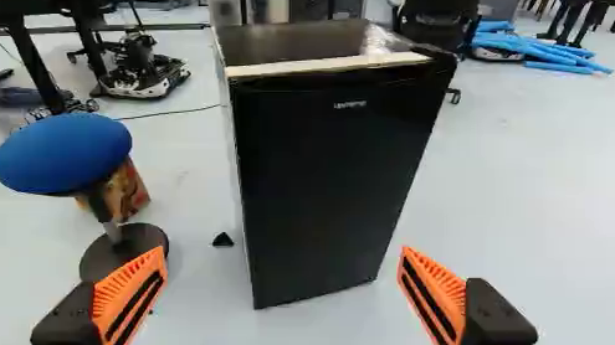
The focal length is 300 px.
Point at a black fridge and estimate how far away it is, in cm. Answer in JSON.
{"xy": [332, 102], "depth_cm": 56.7}
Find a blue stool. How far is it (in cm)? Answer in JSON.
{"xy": [63, 155], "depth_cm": 70.8}
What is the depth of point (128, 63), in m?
2.21
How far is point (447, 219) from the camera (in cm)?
131.6
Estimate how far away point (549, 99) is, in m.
2.28
